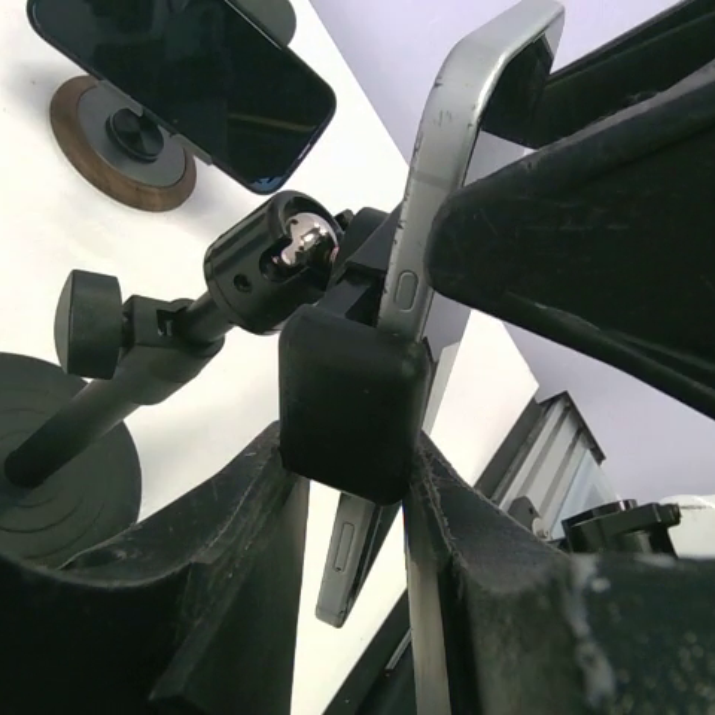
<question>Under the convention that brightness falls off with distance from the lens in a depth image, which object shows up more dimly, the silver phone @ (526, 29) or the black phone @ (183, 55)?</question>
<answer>the black phone</answer>
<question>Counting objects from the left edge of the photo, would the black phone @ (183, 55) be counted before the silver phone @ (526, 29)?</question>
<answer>yes</answer>
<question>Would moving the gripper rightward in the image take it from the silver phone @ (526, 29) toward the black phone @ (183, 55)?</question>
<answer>no</answer>
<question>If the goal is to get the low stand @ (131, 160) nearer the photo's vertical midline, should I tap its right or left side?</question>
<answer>left</answer>
